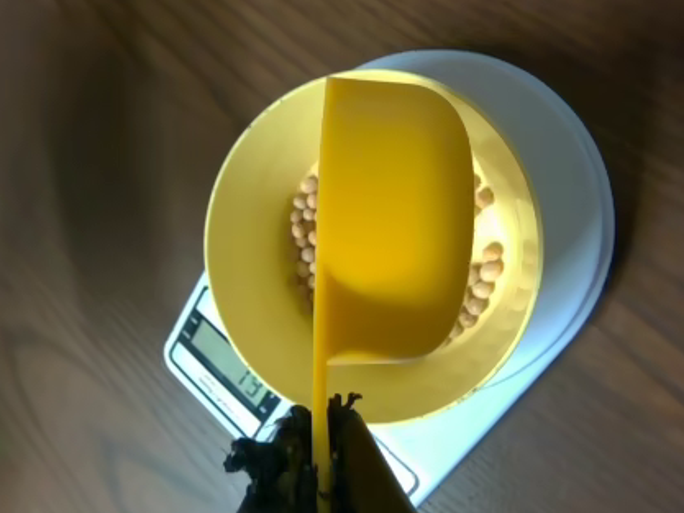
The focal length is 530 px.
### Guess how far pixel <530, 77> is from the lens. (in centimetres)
Roughly 21.1 centimeters

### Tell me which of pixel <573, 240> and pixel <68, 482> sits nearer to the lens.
Pixel <573, 240>

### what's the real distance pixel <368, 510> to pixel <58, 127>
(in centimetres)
Roughly 35.1 centimeters

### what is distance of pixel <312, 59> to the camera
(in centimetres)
Roughly 27.0 centimeters

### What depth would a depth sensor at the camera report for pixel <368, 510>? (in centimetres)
Roughly 6.3 centimeters

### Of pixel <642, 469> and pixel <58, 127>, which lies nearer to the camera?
Pixel <642, 469>

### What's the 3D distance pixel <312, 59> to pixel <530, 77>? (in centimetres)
Roughly 11.0 centimeters

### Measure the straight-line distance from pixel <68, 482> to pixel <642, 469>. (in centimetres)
Roughly 33.8 centimeters

